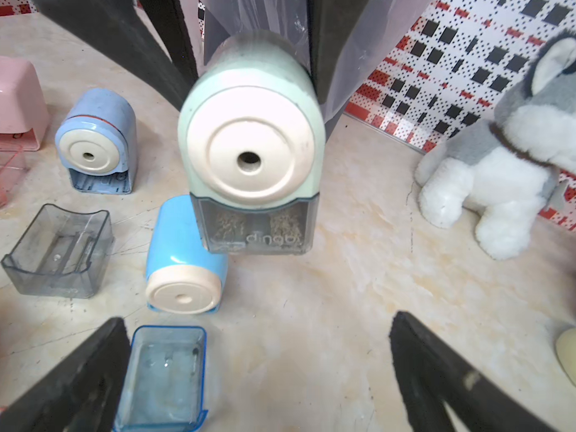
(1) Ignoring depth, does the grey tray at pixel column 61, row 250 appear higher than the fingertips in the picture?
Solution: Yes
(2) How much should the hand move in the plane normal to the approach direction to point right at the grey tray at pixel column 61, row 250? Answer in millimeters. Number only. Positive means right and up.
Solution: [-176, -76]
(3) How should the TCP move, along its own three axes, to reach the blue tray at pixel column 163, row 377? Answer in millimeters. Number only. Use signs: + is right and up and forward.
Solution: [-69, -122, 57]
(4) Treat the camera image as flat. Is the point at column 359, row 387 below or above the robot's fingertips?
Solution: Below
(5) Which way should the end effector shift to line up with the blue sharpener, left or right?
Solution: left
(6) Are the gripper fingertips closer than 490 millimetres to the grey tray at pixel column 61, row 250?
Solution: Yes
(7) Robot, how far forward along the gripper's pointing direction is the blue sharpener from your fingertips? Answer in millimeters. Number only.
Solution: 72
